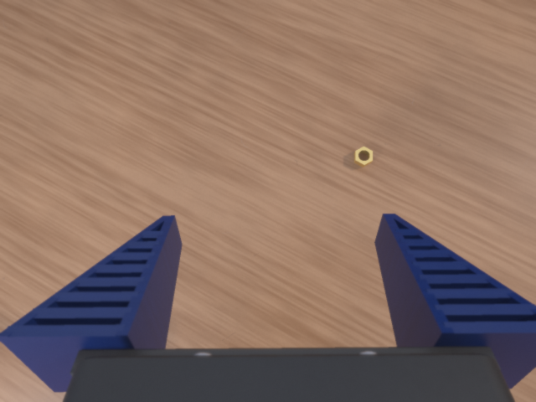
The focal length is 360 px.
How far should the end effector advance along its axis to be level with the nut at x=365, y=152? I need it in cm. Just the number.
8.8
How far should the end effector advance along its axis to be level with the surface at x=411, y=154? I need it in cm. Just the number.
8.7
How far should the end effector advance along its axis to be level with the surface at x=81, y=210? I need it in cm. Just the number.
7.0
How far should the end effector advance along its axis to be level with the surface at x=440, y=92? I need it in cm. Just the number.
11.7
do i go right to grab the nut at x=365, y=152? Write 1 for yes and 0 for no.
1
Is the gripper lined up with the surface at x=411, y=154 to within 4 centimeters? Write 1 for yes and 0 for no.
0
